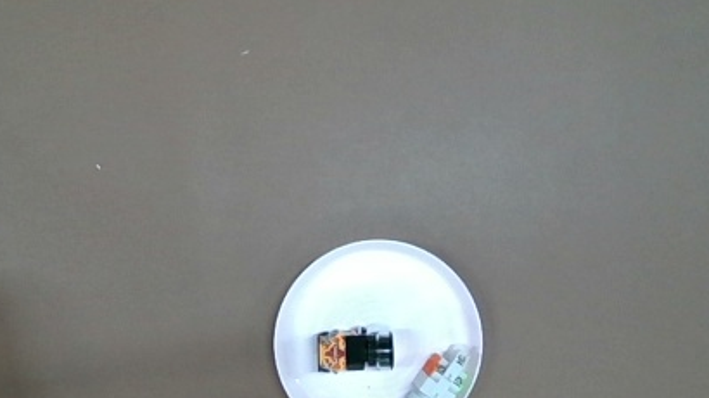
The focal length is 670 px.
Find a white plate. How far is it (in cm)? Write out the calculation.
Location: (377, 277)
Endpoints: (274, 344), (483, 344)
Size in the image = 483 - 274 = 209 px
Real size: about 18.6 cm
Distance = focal length * real size / size in the image = 670 * 18.6 / 209 = 59.6 cm
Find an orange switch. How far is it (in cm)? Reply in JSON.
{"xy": [351, 350], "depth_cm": 58.2}
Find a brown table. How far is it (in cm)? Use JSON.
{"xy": [102, 82], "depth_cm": 60.1}
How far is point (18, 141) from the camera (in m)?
0.605
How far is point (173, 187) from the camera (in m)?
0.605
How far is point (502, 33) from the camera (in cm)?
59.3
